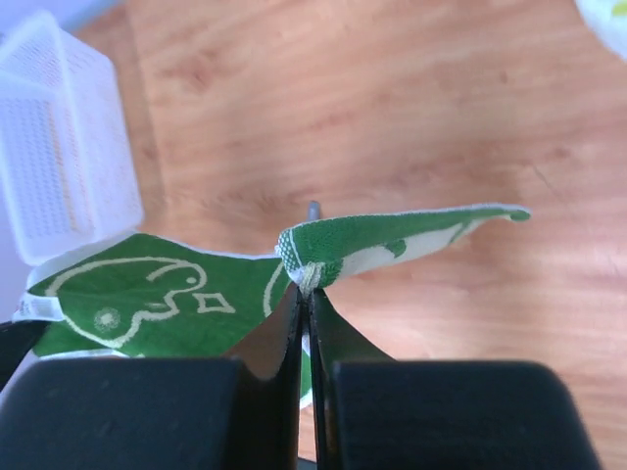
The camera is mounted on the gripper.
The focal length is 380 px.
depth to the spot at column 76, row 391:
3.2cm.
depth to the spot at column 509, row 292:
36.1cm.
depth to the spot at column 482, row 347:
38.2cm.
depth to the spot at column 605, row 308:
32.4cm.
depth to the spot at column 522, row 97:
33.2cm.
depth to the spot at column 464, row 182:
36.8cm.
